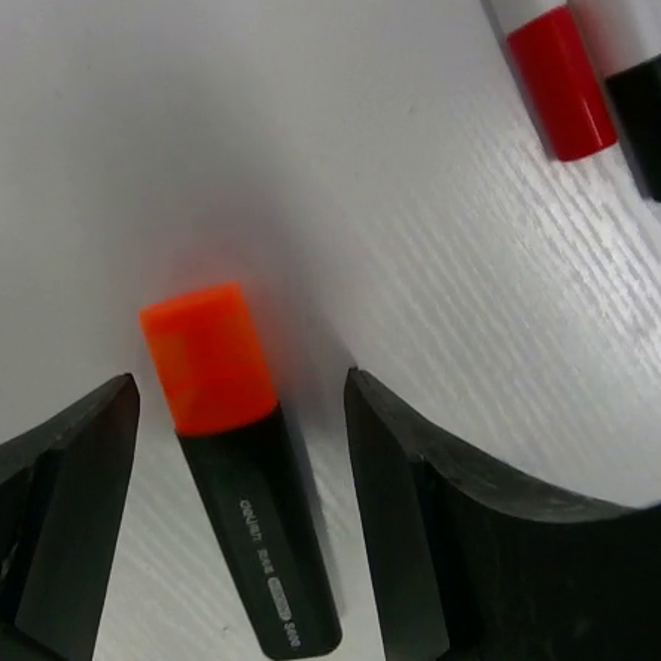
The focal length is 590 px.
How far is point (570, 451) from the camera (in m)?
0.144
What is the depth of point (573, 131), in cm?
12.2
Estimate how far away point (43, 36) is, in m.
0.139
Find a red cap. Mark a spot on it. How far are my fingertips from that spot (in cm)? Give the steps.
Where the fingertips would meet: at (241, 384), depth ≈ 14.9 cm
Red cap: at (201, 334), depth ≈ 13.2 cm
Forward = object depth - fingertip depth = 13.2 - 14.9 = -1.7 cm
Right of the fingertips ≈ -0.8 cm
Down from the fingertips ≈ -1.3 cm
Distance = √(forward² + right² + down²) = √((-1.7)² + (-0.8)² + (-1.3)²) = 2.3 cm
